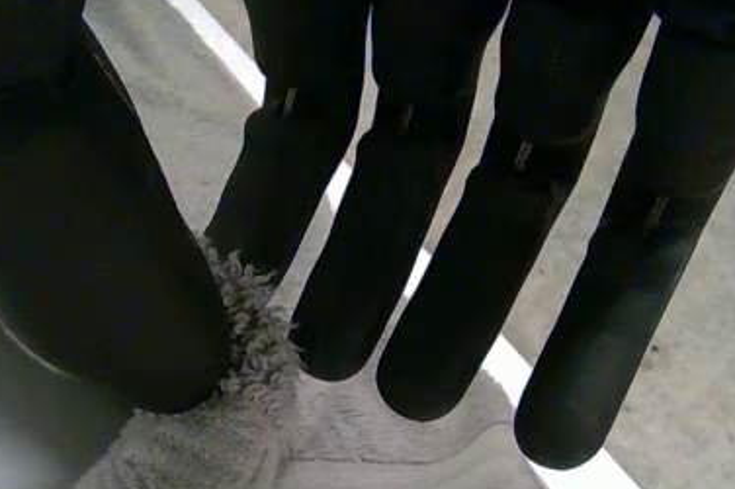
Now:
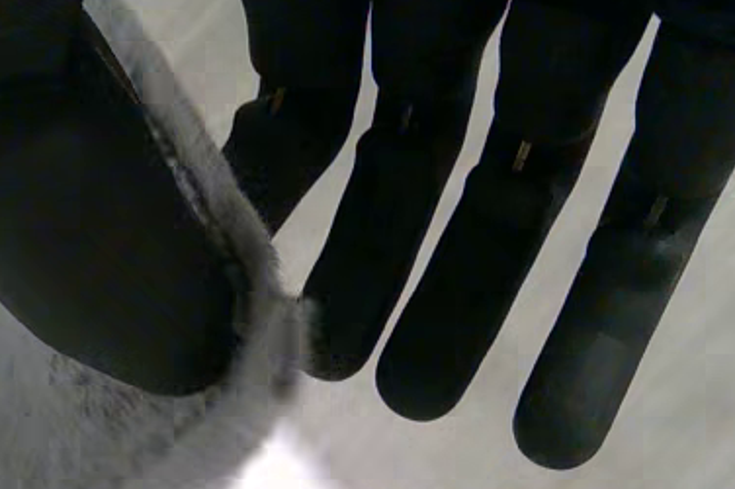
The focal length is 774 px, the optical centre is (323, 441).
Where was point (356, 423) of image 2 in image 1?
[704, 465]
